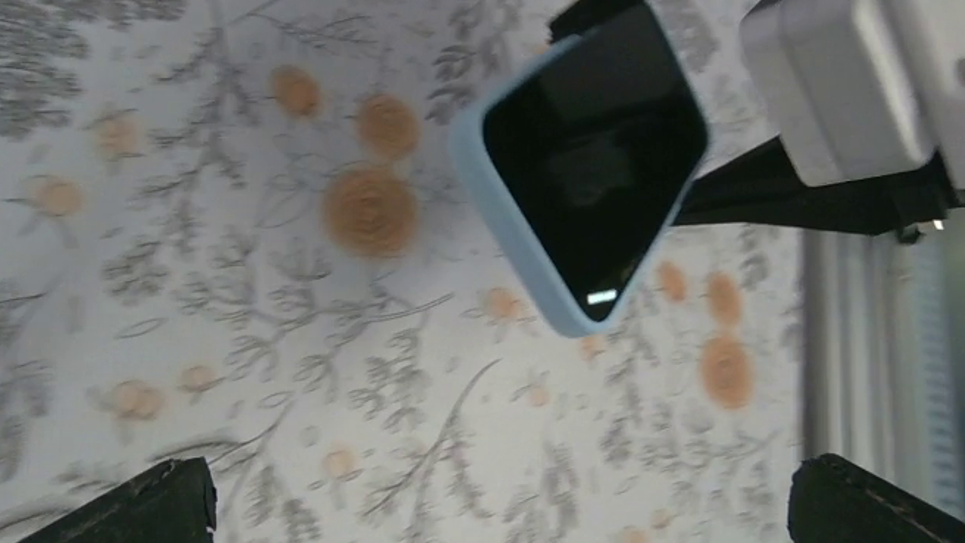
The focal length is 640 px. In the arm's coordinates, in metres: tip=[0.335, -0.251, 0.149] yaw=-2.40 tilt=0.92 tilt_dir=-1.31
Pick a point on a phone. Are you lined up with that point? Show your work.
Phone: at (578, 147)
Spot straight below the gripper: (283, 497)
Gap right in the picture ≈ 0.059 m
Gap up in the picture ≈ 0.100 m
Picture right, in the arm's axes = (cos(yaw), sin(yaw)) = (cos(-2.40), sin(-2.40)) = (-0.737, -0.675)
Picture up, in the arm's axes = (-sin(yaw), cos(yaw)) = (0.675, -0.737)
Move = gap right · picture right + gap up · picture up = 0.059 · (-0.737, -0.675) + 0.100 · (0.675, -0.737) = (0.024, -0.114) m
New position = tip + move = (0.335, -0.251) + (0.024, -0.114) = (0.359, -0.365) m
Distance to move = √(0.024² + (-0.114)²) = 0.116 m
Lined up (within 0.02 m)? 0.116 ≥ 0.02, so no
